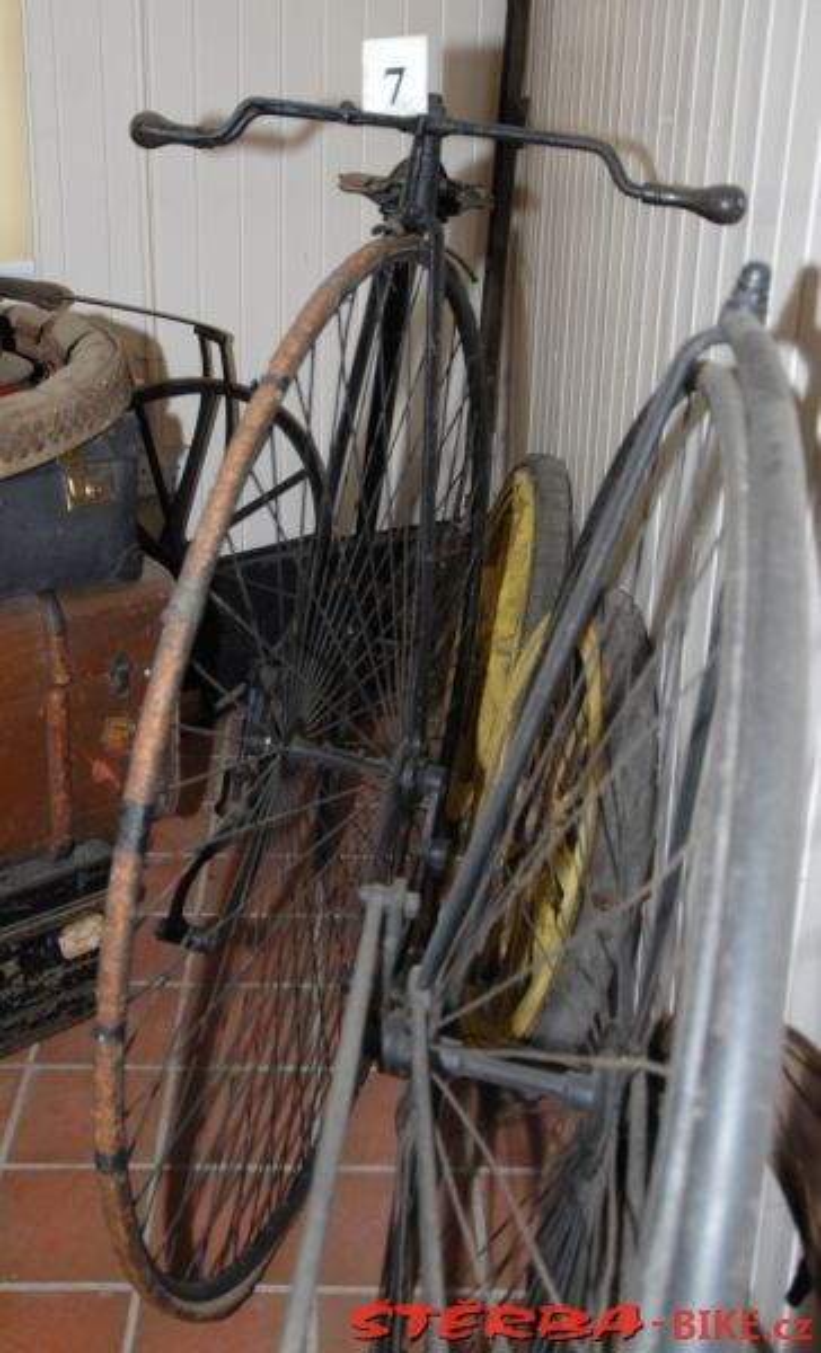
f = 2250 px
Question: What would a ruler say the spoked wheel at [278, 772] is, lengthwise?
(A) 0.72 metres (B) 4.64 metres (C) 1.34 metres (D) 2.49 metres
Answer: (C)

